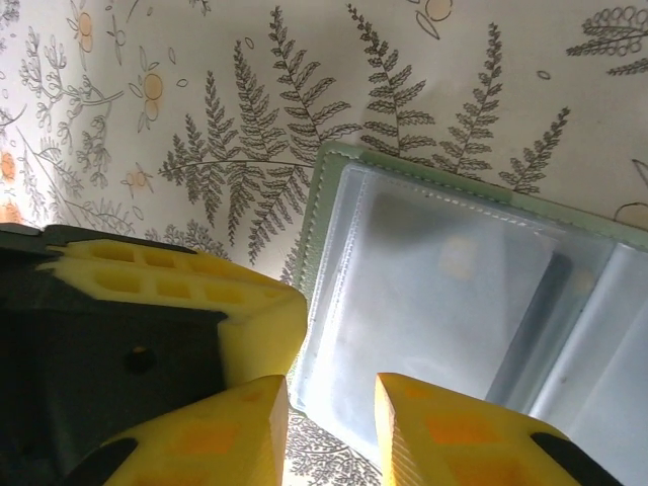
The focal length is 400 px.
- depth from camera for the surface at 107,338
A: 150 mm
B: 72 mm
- B: 72 mm
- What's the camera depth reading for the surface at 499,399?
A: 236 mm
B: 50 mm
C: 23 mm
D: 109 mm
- D: 109 mm
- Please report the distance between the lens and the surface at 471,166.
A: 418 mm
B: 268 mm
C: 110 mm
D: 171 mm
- C: 110 mm
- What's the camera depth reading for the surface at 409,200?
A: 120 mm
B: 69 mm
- A: 120 mm
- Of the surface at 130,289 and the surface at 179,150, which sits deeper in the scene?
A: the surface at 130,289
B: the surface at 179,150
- B: the surface at 179,150
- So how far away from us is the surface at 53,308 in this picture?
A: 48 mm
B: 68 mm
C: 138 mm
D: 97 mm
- B: 68 mm
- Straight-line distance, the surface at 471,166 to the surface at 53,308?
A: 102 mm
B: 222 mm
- A: 102 mm
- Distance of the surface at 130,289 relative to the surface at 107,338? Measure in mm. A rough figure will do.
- 17 mm
